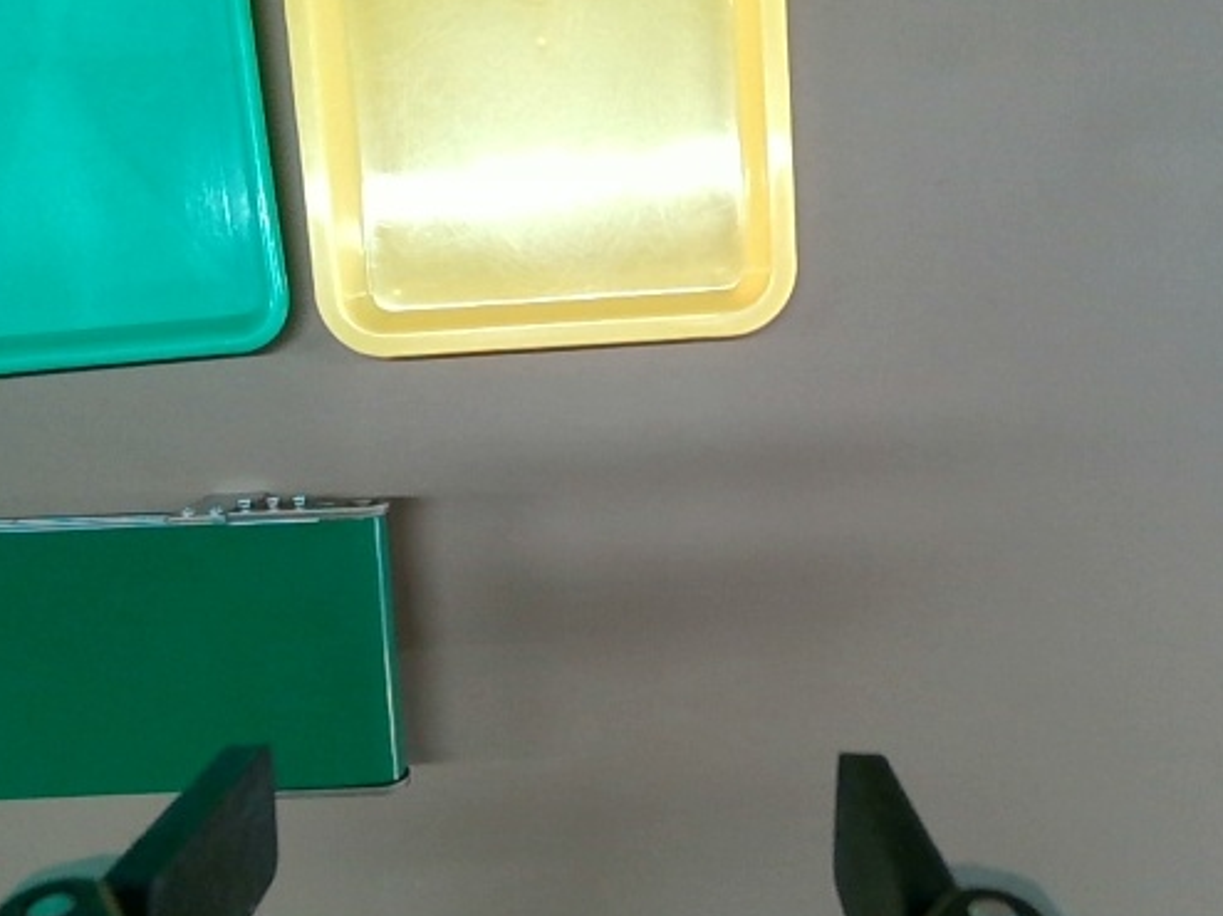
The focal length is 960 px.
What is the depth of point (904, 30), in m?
0.534
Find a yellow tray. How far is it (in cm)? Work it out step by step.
Location: (758, 77)
Edges: (292, 96), (787, 76)
Apparent size = sqrt((787 - 292)^2 + (96 - 76)^2) = 495 px
Physical size ≈ 26.6 cm
Distance = focal length * physical size / apparent size = 960 * 26.6 / 495 = 51.6 cm
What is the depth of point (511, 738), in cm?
58.7
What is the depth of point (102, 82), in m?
0.533
